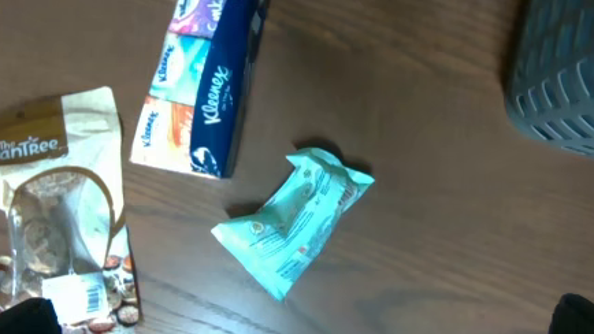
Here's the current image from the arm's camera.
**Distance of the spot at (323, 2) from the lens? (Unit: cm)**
Approximately 40.5 centimeters.

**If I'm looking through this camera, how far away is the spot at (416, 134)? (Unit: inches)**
Looks like 15.7 inches.

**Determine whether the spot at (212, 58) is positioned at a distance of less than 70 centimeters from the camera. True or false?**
true

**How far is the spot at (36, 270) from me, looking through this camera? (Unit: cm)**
That's 34.1 centimeters.

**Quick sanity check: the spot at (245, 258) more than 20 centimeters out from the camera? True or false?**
true

